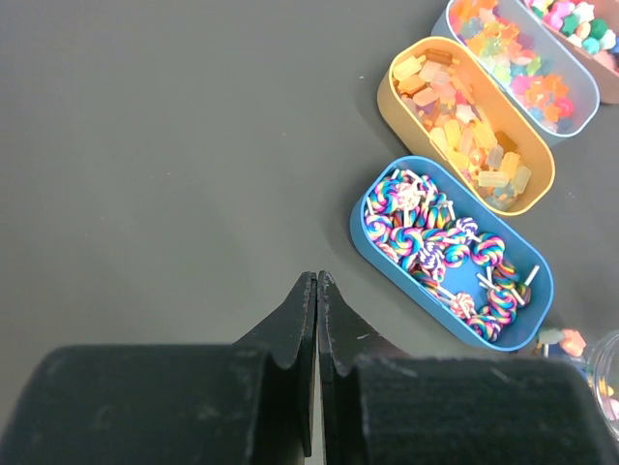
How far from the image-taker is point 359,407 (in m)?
0.035

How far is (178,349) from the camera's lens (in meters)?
0.035

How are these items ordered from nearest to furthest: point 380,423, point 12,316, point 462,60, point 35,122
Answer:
1. point 380,423
2. point 12,316
3. point 35,122
4. point 462,60

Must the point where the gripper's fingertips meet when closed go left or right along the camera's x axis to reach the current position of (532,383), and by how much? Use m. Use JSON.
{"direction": "right", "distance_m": 0.018}

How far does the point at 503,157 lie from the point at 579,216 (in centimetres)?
11.3

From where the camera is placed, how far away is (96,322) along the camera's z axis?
29.3cm

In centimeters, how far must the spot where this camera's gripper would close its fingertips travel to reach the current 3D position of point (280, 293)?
18.3

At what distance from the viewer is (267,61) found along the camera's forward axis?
37.3cm

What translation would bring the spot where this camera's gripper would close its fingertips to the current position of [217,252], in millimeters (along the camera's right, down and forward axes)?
(-84, -3, 175)

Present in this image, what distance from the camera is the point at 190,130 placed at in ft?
1.122

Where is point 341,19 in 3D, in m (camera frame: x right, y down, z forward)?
(0.029, -0.229, 0.403)

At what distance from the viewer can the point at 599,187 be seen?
0.426 meters

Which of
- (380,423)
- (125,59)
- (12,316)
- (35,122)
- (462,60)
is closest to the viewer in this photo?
(380,423)

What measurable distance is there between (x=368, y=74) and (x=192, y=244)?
0.818 feet

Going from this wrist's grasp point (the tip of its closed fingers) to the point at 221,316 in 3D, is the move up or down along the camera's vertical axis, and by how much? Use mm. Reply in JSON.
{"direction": "down", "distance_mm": 50}

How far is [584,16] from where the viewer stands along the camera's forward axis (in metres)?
0.435

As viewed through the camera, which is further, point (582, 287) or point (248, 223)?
point (582, 287)

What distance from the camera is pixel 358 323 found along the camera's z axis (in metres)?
0.093

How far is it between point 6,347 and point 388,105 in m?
0.374

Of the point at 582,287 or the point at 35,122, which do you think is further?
the point at 582,287

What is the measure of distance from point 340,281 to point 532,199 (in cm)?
20.0

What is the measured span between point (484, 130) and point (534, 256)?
0.455 feet

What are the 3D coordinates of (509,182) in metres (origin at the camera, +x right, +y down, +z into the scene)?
(0.198, -0.051, 0.381)

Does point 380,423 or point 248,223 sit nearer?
point 380,423

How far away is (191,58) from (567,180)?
1.373 ft

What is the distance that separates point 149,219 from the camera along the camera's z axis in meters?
0.318

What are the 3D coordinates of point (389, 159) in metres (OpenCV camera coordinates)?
(0.075, -0.074, 0.377)
